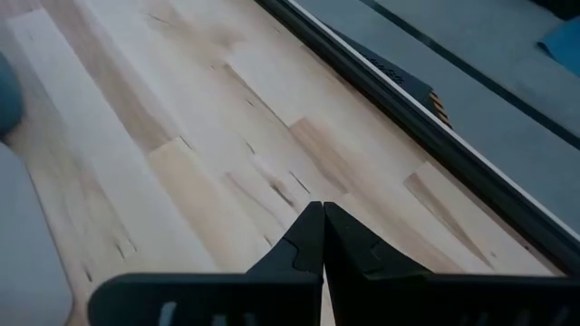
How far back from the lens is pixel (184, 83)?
Around 0.325 m
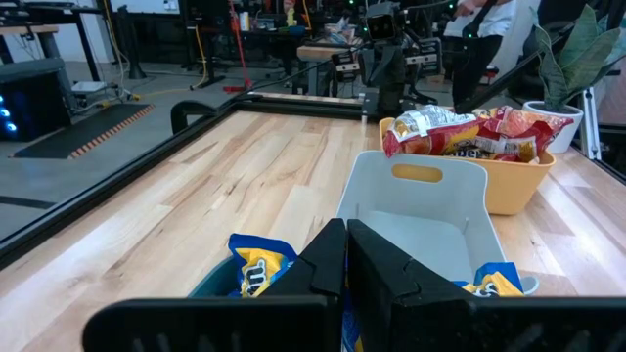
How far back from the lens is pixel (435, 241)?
Around 0.363 m
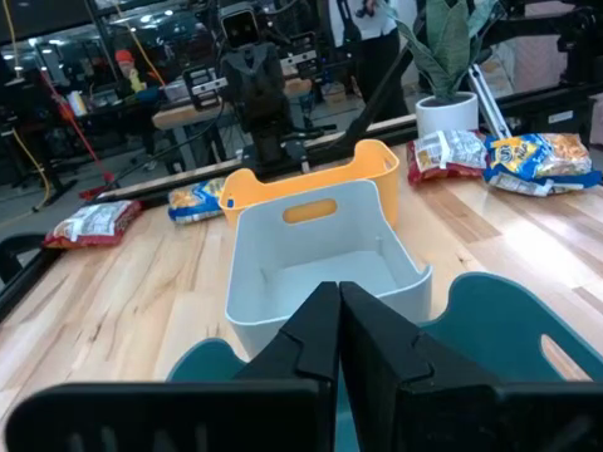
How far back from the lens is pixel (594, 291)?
Around 0.327 m
